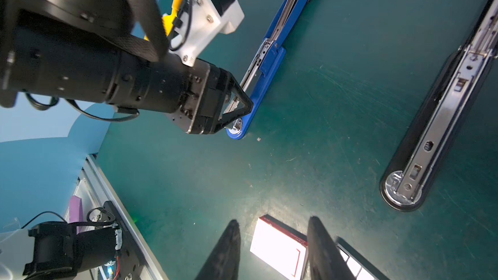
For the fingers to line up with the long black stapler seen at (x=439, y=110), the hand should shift 15 cm right.
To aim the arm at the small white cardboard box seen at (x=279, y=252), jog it 1 cm right and 14 cm down.
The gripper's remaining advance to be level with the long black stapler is 9 cm.
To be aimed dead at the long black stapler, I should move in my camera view up.
